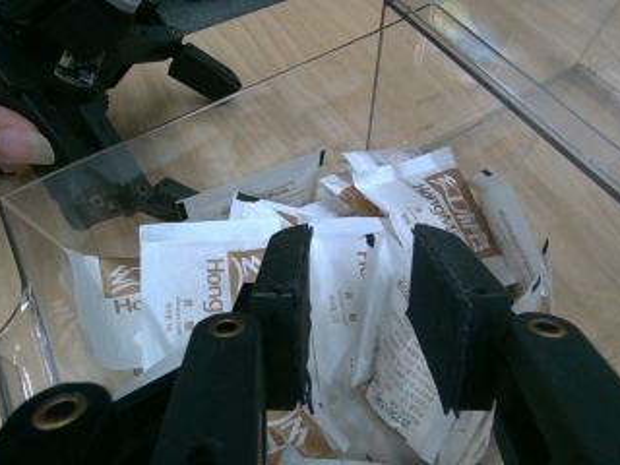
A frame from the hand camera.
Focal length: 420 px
Which of these is closer to the viewer: the sachets at (x=198, y=270) or the point at (x=43, y=285)?
the point at (x=43, y=285)

Which is nearer to the camera, would you say: the point at (x=312, y=357) or the point at (x=487, y=281)?
the point at (x=487, y=281)

Depth estimate for the point at (x=595, y=363), please.
0.059 metres

Depth estimate for the point at (x=597, y=289), please.
0.208 metres

What's the z-distance of the point at (x=212, y=194) from the camera?
0.175 metres

What's the depth of the point at (x=545, y=285) in this frame?
0.140 metres

